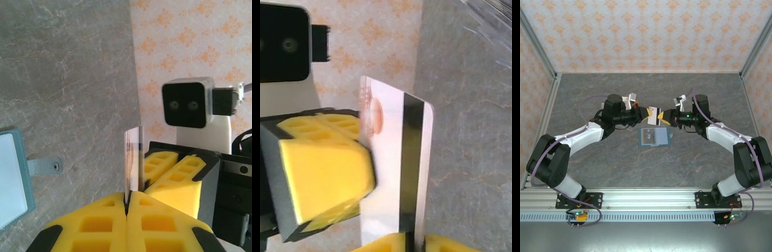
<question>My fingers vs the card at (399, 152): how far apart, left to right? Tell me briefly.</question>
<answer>Estimate: 0.006 m left.</answer>
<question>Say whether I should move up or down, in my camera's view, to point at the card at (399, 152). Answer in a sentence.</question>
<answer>Move the hand up.</answer>
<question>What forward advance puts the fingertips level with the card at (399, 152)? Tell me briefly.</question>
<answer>0.013 m in the pointing direction.</answer>
